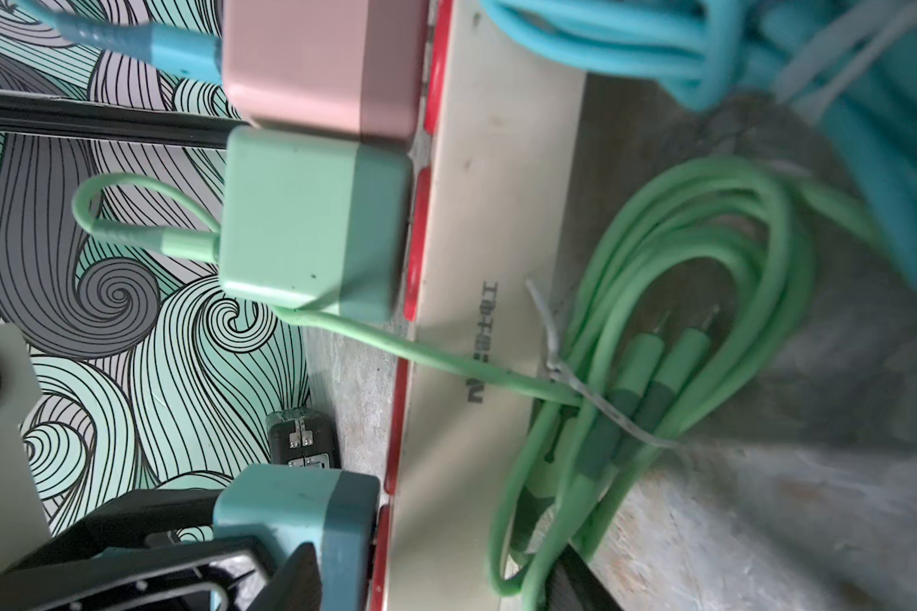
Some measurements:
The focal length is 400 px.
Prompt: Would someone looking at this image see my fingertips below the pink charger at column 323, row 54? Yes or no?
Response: Yes.

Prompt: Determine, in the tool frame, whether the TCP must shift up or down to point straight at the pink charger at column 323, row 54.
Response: To aim directly at the pink charger at column 323, row 54, the end effector must shift, in its own frame, up.

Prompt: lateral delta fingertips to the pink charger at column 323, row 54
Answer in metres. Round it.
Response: Roughly 0.02 metres left for the pink charger at column 323, row 54.

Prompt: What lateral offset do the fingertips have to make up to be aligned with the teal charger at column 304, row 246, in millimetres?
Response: About 30 millimetres left.

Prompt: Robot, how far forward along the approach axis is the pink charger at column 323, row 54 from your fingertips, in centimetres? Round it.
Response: Approx. 4 centimetres.

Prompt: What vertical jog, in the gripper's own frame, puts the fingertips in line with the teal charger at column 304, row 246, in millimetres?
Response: In the gripper's frame, the vertical correction needed to align with the teal charger at column 304, row 246 is 64 millimetres up.

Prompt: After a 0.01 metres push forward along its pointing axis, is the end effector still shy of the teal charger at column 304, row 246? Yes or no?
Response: yes

